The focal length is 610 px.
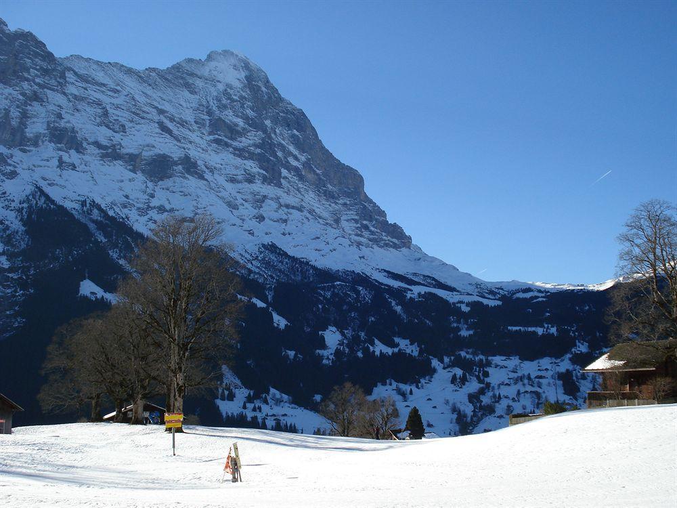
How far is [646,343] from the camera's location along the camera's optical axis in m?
37.1

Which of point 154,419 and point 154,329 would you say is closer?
point 154,329

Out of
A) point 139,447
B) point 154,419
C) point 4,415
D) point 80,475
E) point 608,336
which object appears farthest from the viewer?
point 154,419

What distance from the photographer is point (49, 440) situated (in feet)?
106

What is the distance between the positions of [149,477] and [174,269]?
53.3ft

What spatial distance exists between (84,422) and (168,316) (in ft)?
71.0

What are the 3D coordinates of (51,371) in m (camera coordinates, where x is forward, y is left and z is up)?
(64.56, 30.11, -12.34)

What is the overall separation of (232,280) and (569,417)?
2040 cm

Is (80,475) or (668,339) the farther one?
(668,339)

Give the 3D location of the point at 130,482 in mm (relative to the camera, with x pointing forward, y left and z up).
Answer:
(21266, 7201, -7904)

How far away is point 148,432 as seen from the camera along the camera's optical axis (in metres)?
36.2

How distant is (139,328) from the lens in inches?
1505

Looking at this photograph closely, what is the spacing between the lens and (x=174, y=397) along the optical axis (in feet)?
120

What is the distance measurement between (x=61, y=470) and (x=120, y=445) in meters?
9.71

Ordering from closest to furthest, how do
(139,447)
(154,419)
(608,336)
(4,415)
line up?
(139,447)
(608,336)
(4,415)
(154,419)

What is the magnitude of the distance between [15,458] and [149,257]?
1464 cm

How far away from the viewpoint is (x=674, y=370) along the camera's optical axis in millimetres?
46438

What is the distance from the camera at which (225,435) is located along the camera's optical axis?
35.8 meters

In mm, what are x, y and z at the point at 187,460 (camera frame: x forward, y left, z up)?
(27766, 6834, -9341)

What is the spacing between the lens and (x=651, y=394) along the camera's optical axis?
145 ft

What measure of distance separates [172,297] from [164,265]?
2.00 m

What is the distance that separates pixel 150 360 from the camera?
1827 inches
